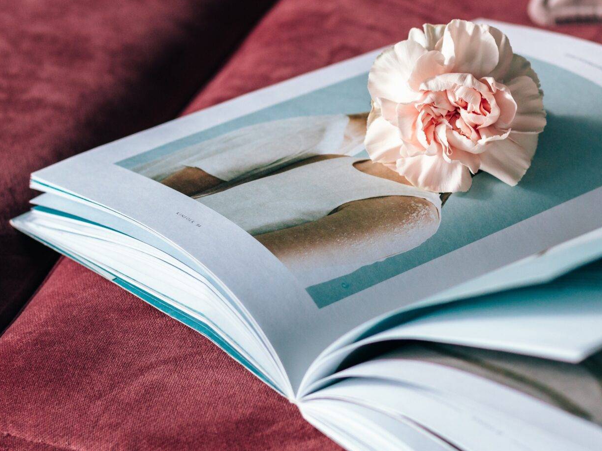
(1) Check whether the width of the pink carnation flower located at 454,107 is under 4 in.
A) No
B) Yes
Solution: B)
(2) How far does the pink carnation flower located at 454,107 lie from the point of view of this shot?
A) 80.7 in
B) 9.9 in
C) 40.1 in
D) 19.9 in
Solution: D)
